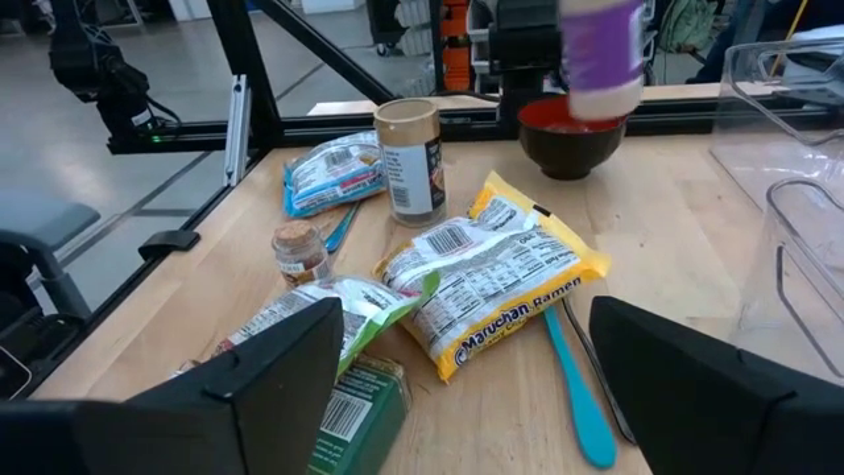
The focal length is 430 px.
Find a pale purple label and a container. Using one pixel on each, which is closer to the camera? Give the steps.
Pale purple label: pixel (602, 33), depth ≈ 25.3 cm
Container: pixel (405, 116), depth ≈ 38.1 cm
Comparison: 25.3 < 38.1
Answer: pale purple label
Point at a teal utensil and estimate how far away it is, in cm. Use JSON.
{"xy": [596, 441], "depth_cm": 23.4}
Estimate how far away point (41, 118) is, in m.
3.802
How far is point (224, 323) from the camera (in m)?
0.347
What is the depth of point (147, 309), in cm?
37.1
